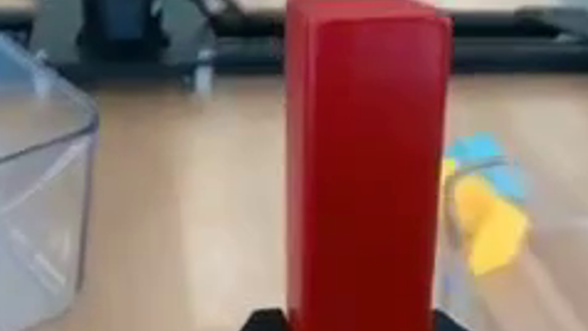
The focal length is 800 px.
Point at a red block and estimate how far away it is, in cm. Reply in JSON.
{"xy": [366, 43], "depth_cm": 7.9}
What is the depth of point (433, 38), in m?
0.079
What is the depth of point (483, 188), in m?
0.422
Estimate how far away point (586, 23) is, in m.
0.633
